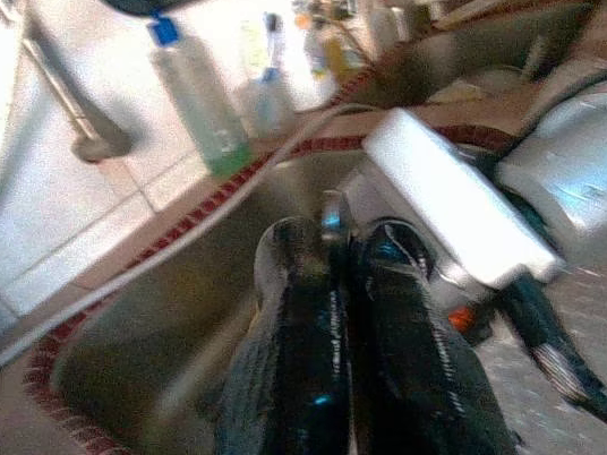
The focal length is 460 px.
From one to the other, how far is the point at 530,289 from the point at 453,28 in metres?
0.836

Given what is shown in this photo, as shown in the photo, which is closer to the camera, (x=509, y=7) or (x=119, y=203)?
(x=119, y=203)

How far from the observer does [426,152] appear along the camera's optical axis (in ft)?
0.412

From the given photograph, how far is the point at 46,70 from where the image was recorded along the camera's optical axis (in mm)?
463

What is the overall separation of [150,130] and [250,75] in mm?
175

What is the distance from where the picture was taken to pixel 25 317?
0.470 m

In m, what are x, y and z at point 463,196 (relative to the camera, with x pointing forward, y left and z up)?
(0.123, -0.043, 0.008)

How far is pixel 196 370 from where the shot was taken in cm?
50.3

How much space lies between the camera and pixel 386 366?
0.199ft

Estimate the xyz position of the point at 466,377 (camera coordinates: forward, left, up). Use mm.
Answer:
(61, -22, -20)

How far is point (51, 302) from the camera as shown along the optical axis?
478mm

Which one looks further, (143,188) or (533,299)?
(143,188)

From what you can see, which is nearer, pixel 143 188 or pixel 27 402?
pixel 27 402

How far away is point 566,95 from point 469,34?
2.411ft

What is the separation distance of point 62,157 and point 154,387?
0.874 feet

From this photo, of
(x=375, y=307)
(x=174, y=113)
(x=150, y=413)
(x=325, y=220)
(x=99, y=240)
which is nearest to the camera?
(x=375, y=307)

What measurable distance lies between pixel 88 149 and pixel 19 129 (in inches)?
2.60

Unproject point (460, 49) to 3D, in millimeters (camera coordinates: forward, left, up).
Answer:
(823, -285, 324)

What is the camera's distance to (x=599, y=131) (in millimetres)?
142

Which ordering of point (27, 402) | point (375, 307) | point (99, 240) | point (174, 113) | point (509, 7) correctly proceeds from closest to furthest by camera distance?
point (375, 307), point (27, 402), point (99, 240), point (174, 113), point (509, 7)

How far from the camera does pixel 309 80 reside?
2.236 ft

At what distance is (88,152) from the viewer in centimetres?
49.7
